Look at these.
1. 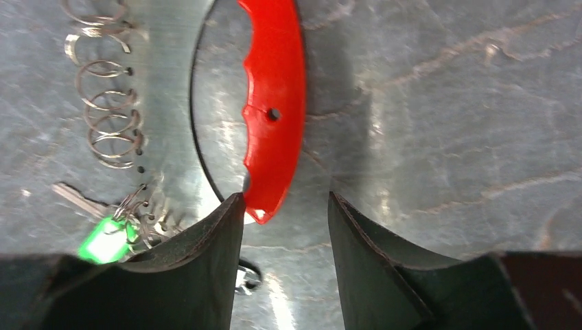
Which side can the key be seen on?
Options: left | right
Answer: left
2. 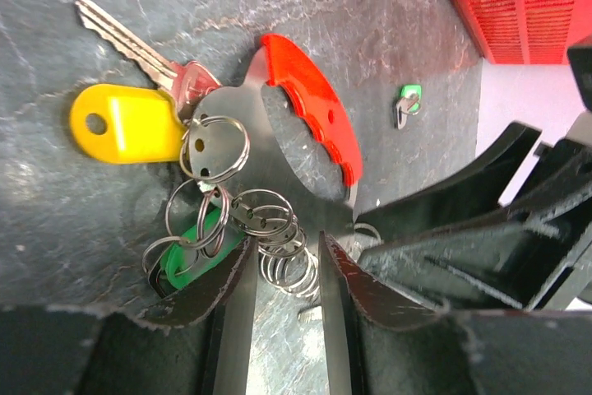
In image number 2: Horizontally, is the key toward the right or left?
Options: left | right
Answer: left
